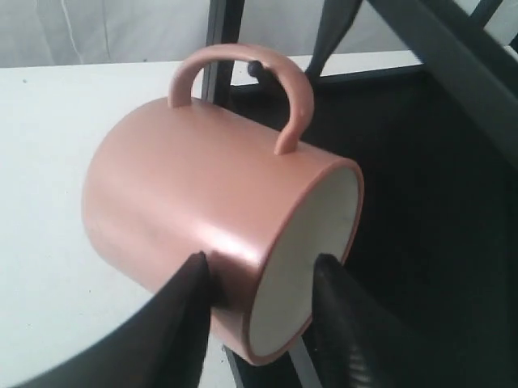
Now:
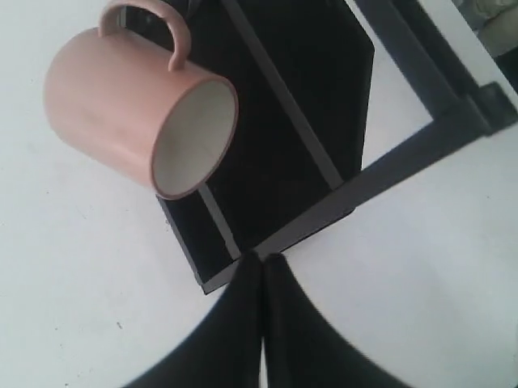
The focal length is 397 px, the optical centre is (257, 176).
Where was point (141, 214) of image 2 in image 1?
hidden
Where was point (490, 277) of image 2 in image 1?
out of view
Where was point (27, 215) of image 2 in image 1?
[57, 316]
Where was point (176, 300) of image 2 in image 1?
out of view
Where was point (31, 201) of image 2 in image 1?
[66, 299]
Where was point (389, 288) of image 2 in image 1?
out of view
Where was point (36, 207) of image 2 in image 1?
[69, 307]
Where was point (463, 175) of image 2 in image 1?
out of view
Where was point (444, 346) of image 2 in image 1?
out of view
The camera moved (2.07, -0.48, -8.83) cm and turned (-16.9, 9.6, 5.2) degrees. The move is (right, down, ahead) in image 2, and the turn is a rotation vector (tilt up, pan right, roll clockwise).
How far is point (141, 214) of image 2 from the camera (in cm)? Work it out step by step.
Same point in image 1: hidden, so can't triangulate
Estimated depth ≈ 44.9 cm
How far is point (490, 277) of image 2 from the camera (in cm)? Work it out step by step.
Same point in image 1: out of view, so can't triangulate
Estimated depth ≈ 54.8 cm
